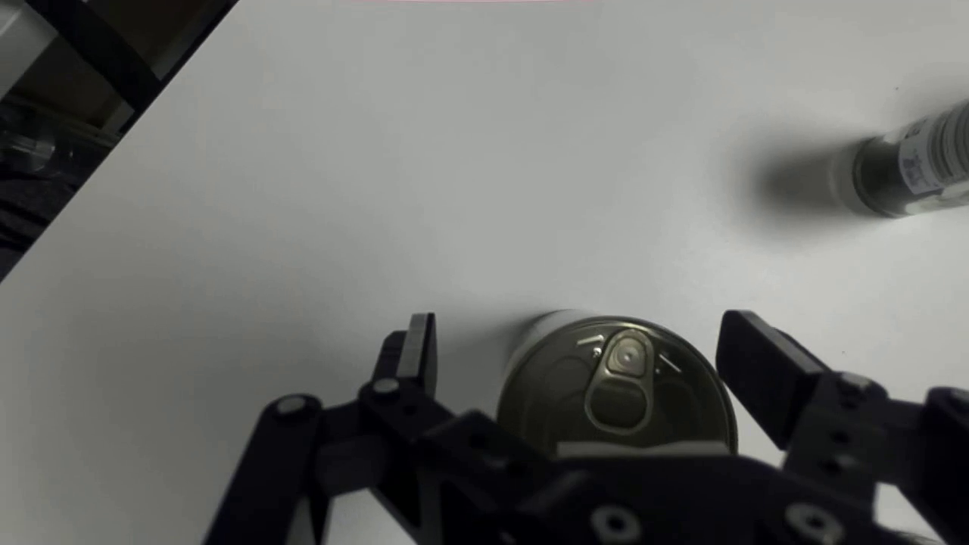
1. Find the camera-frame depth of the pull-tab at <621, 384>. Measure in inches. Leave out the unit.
6.4
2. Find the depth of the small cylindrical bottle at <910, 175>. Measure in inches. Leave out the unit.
8.9
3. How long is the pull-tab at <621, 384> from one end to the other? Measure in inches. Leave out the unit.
1.3
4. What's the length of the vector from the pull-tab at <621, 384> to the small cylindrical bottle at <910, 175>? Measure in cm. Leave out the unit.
17.4
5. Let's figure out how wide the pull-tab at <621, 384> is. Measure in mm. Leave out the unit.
19
